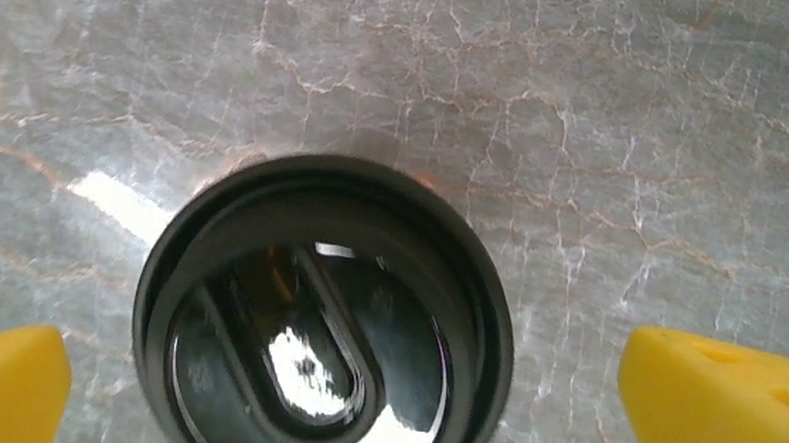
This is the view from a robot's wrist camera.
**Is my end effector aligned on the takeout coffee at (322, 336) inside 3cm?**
yes

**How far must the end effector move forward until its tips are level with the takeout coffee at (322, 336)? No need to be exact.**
2cm

